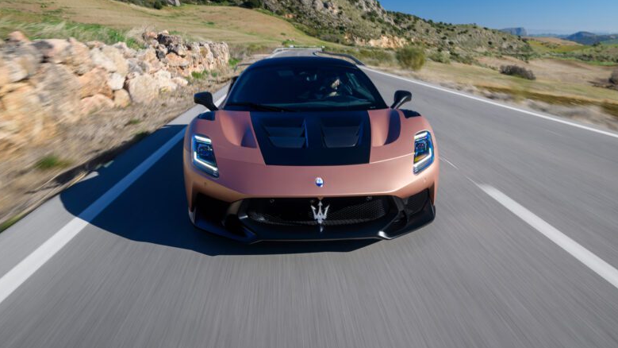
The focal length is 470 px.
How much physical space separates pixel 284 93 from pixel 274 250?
185 cm

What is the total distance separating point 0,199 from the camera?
4590 millimetres

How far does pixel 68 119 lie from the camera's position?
7864 millimetres

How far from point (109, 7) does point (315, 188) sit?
7280 centimetres

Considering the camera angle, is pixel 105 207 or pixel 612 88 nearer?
pixel 105 207

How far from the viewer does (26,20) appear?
42.1 ft

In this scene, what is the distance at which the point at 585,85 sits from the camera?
29.4 meters

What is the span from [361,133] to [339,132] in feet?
0.57

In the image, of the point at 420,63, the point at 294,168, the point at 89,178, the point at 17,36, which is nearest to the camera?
the point at 294,168

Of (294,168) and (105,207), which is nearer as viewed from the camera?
(294,168)

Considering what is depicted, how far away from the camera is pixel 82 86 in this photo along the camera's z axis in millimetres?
8667

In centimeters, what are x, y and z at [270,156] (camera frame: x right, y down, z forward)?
(-26, -12, 329)

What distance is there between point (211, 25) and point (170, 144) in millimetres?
74433

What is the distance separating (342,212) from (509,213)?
5.85ft

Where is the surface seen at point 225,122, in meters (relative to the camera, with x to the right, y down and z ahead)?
(-0.68, -0.42, 3.90)

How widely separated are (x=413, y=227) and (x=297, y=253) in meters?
0.83

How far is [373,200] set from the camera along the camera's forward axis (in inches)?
127

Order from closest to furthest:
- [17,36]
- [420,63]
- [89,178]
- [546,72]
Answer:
[89,178] < [17,36] < [420,63] < [546,72]

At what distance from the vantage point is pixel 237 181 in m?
3.17

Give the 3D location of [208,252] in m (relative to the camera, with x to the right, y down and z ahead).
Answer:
(-0.71, 0.55, 3.33)

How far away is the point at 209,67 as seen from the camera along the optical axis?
19.9 metres

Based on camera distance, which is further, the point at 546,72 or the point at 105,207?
the point at 546,72

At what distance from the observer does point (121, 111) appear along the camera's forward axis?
952 cm
